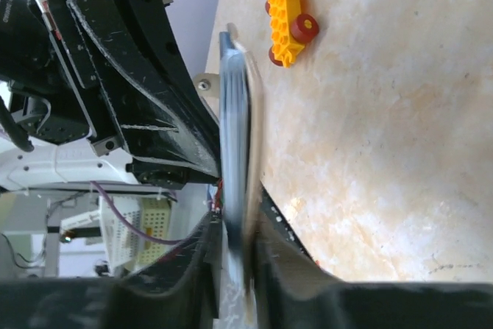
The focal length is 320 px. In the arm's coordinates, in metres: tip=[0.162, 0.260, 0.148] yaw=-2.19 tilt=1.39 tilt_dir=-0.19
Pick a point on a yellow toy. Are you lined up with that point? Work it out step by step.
Yellow toy: pixel (295, 26)
Spot straight below the gripper: (432, 225)
Gap right in the picture ≈ -0.091 m
Gap up in the picture ≈ 0.202 m
Picture right, in the arm's axes = (cos(yaw), sin(yaw)) = (cos(-2.19), sin(-2.19)) = (-0.580, -0.814)
Picture up, in the arm's axes = (-sin(yaw), cos(yaw)) = (0.814, -0.580)
Move = gap right × picture right + gap up × picture up = -0.091 × (-0.580, -0.814) + 0.202 × (0.814, -0.580) = (0.217, -0.043) m
Target = tip + move = (0.162, 0.260) + (0.217, -0.043) = (0.379, 0.217) m
Length of the move = √(0.217² + (-0.043)²) = 0.221 m
Lined up (within 0.02 m)? 0.221 ≥ 0.02, so no
